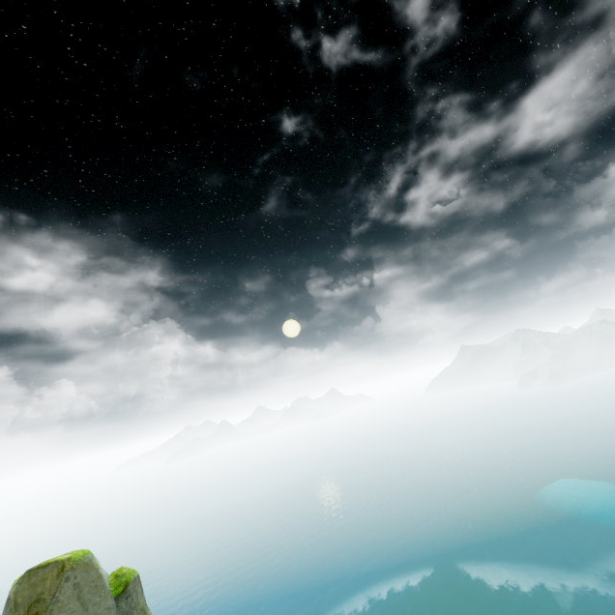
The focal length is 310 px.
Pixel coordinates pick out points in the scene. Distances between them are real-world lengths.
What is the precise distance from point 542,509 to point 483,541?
16792mm

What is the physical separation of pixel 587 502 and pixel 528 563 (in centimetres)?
1996

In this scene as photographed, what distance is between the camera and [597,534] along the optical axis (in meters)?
63.0

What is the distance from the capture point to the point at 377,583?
222ft

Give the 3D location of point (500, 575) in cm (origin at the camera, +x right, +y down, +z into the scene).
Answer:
(3983, 5539, 6407)

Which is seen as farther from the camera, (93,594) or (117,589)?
(117,589)

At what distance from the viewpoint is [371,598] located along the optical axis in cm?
6507

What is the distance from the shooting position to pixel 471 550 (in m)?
75.2

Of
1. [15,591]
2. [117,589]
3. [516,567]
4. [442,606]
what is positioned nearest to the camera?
[15,591]

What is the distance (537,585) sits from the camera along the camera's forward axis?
5858 cm

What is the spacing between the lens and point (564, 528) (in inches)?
2727

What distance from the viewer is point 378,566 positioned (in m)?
73.6

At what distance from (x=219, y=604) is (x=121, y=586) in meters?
95.5

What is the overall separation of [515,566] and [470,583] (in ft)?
34.1

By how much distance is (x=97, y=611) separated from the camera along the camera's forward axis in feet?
30.3

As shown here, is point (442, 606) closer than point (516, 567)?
Yes

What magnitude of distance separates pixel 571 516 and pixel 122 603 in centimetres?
9570

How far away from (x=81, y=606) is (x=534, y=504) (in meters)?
105

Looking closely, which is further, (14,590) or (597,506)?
(597,506)

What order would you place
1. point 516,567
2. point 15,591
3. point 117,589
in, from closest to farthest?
point 15,591 < point 117,589 < point 516,567

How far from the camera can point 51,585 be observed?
353 inches

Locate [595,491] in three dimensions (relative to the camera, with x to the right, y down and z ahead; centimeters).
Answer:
(6623, 4238, 7149)

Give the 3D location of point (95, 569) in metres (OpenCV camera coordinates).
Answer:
(-6.73, 8.28, 9.79)
